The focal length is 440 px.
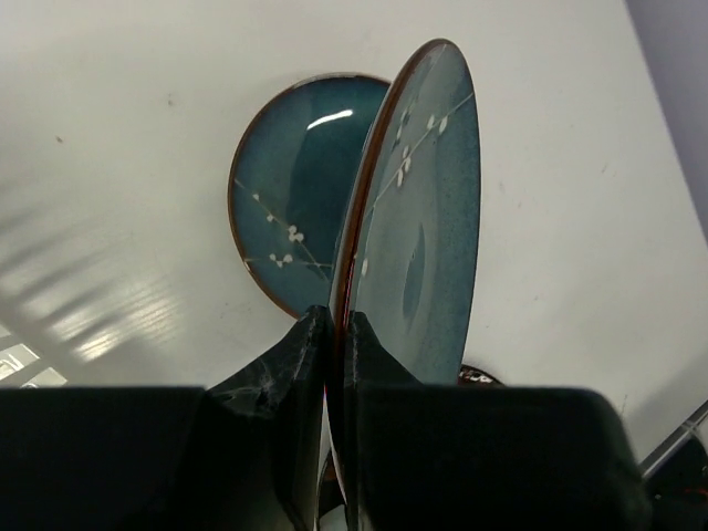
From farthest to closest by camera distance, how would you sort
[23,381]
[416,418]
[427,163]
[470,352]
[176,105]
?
[470,352] → [176,105] → [23,381] → [427,163] → [416,418]

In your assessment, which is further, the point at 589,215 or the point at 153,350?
the point at 589,215

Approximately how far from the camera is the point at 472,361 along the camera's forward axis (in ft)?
1.400

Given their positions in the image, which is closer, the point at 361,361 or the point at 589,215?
the point at 361,361

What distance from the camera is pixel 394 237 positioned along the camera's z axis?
173mm

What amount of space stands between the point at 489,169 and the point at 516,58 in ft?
0.413

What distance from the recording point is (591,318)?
483 mm

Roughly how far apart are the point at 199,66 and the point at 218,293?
180 millimetres

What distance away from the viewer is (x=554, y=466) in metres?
0.031

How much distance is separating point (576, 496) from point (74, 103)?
0.378 metres

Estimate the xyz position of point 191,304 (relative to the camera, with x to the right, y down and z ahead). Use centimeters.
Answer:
(-12.5, 2.7, 33.5)

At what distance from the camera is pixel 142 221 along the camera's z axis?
1.062 ft

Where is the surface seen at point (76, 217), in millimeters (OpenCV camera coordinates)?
(-199, -37, 308)

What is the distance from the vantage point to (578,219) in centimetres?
47.8

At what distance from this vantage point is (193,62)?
33.8cm

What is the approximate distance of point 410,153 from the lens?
0.556 feet

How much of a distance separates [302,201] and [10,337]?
224 mm
